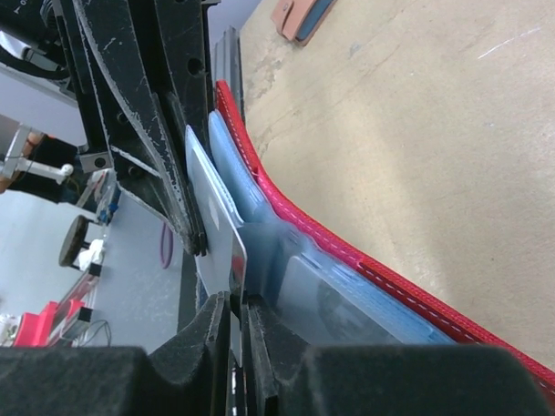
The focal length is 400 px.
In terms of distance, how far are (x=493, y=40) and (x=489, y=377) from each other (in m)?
0.297

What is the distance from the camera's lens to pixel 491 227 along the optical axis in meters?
0.229

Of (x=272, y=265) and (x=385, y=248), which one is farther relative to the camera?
(x=385, y=248)

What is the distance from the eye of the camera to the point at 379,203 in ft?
0.984

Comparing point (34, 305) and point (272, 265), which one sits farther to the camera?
point (34, 305)

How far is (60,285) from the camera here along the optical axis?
8.451ft

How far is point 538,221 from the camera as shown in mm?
212

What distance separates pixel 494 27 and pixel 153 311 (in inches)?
19.49

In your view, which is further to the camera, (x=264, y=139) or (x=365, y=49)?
(x=264, y=139)

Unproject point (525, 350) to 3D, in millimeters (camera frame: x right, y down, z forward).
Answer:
(116, 67, 195)

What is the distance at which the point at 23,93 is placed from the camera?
2.604 ft

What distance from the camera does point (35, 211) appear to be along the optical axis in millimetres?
2672

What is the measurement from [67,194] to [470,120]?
1996 mm

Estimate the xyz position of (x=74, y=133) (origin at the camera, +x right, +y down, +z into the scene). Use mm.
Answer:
(-499, -184, 928)

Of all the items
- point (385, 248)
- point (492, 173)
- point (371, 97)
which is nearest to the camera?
point (492, 173)

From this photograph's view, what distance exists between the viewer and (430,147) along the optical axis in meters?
0.283

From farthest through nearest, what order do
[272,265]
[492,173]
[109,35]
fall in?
[492,173]
[109,35]
[272,265]

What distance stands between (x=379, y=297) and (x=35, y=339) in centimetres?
110.2

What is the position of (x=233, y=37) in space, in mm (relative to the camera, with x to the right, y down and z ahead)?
(-81, -311, 719)

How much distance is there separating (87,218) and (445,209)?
256.4cm

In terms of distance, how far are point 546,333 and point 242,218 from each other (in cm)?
15.8

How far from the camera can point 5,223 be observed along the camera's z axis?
8.314 feet

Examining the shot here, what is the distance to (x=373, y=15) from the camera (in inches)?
15.54
